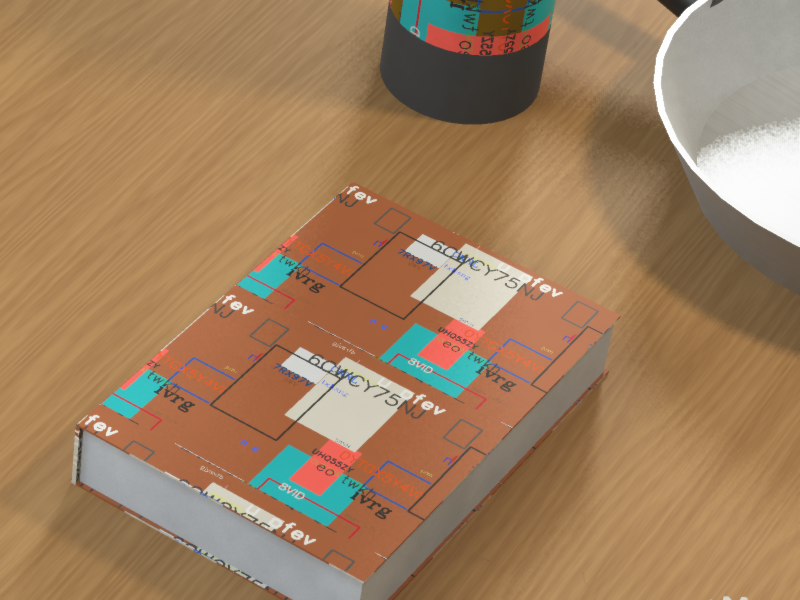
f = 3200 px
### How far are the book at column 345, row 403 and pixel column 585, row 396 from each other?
about 0.4 feet

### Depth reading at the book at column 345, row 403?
about 4.2 feet

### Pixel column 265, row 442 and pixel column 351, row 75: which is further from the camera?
pixel column 351, row 75

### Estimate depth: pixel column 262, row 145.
about 4.8 feet

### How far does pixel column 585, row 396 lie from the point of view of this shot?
about 4.4 feet

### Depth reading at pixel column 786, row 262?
about 4.6 feet

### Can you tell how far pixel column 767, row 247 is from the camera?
about 4.6 feet

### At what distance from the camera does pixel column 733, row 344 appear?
about 4.5 feet

